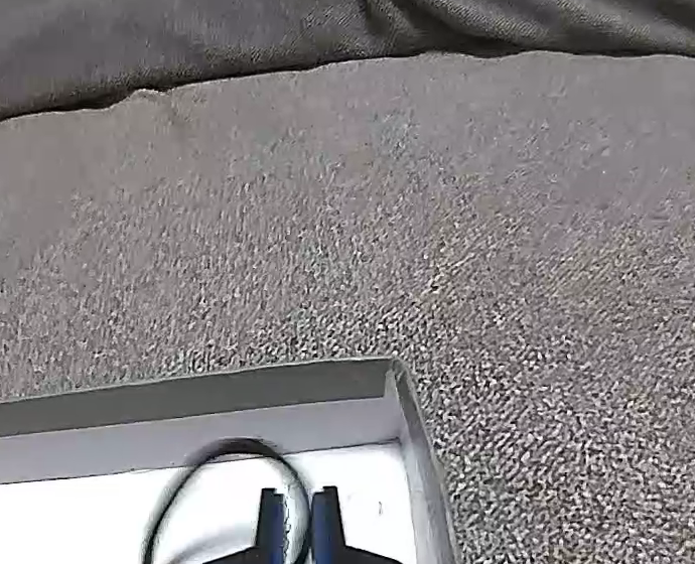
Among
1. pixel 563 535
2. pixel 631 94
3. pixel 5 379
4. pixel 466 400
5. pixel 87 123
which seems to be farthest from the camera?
pixel 87 123

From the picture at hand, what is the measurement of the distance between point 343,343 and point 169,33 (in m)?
0.377

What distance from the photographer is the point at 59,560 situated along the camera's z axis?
0.158 metres

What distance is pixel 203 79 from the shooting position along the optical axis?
0.482m

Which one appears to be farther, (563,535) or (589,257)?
(589,257)

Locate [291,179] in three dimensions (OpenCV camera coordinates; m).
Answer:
(-0.029, -0.055, 0.328)

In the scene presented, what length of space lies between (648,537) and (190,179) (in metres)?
0.294

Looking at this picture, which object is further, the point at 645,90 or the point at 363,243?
the point at 645,90

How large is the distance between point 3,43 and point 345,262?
1.536 ft

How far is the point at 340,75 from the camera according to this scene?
440 mm

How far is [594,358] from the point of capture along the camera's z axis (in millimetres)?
198

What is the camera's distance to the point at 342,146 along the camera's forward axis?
34.9 cm

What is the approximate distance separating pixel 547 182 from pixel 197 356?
7.21 inches

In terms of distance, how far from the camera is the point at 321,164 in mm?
335

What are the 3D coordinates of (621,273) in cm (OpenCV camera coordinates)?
(10.9, -0.6, 23.0)

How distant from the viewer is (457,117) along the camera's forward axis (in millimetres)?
360

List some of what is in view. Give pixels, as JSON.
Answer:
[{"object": "black cord bracelet", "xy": [225, 516]}]

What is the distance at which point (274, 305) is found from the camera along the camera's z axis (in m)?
0.243
